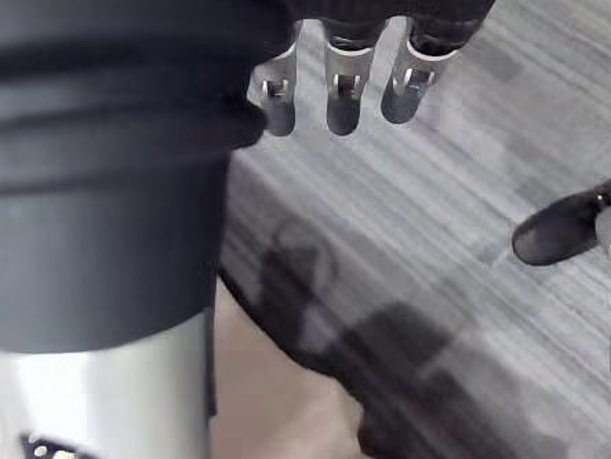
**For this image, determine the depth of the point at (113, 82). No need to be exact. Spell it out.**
Forty-nine millimetres.

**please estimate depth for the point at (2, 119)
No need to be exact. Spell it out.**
Forty-seven millimetres.

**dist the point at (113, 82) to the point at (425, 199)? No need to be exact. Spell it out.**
Five hundred seventy-four millimetres.

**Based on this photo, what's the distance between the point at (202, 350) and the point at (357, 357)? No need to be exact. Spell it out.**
Five hundred eighty-six millimetres.

